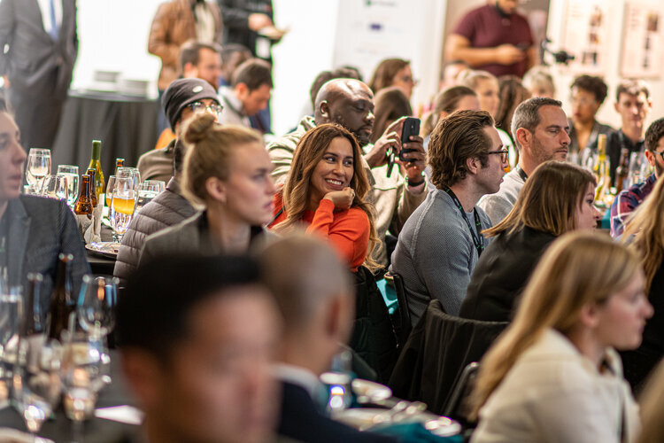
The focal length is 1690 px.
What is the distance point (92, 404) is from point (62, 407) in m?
0.09

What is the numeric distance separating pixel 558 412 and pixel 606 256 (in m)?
0.42

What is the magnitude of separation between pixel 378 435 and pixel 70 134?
10.8 m

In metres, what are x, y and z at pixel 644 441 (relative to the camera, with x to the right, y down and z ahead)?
(0.48, 0.34, 2.57)

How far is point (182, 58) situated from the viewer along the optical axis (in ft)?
41.2

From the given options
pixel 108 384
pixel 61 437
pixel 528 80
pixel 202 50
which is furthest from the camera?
pixel 528 80

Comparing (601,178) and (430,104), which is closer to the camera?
(601,178)

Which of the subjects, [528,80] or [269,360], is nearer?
[269,360]

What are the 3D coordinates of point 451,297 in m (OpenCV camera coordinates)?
(0.44, 0.28, 6.13)

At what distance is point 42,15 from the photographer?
12.8 m

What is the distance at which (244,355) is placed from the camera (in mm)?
2008

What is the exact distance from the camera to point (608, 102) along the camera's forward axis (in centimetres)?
1971

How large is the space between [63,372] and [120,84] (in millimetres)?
10892

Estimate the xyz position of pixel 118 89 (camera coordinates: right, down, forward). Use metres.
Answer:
(-1.75, -1.08, 13.80)

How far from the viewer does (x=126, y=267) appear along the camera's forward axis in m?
5.71

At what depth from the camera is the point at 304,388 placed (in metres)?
2.87

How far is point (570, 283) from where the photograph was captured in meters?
3.42

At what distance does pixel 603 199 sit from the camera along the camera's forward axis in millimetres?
9778

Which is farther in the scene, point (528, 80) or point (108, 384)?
point (528, 80)

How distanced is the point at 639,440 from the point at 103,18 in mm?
14043

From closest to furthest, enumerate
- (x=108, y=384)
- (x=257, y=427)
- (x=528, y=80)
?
(x=257, y=427) < (x=108, y=384) < (x=528, y=80)

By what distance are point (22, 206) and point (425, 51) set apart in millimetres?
14525

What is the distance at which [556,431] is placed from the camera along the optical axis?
318cm
